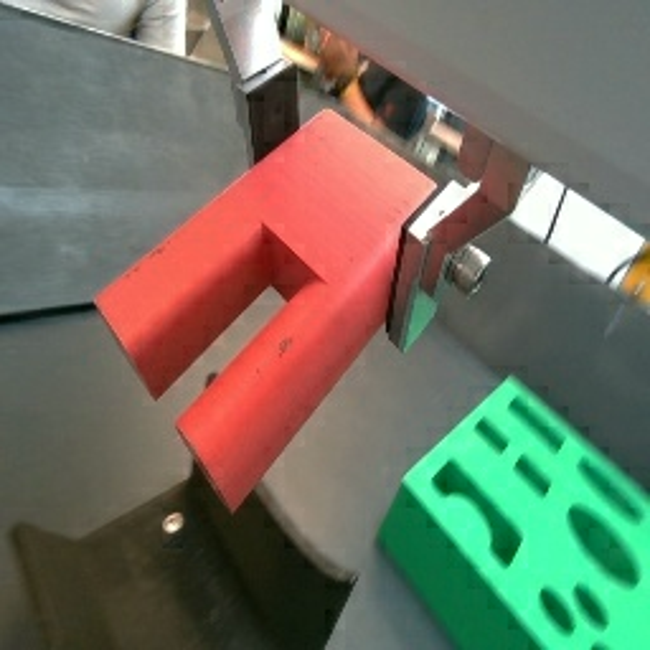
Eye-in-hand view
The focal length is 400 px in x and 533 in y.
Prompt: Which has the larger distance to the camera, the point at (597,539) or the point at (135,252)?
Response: The point at (135,252).

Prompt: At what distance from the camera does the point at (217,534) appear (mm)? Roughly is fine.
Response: Approximately 245 mm.

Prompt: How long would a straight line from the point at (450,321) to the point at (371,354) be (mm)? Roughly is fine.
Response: Approximately 170 mm.

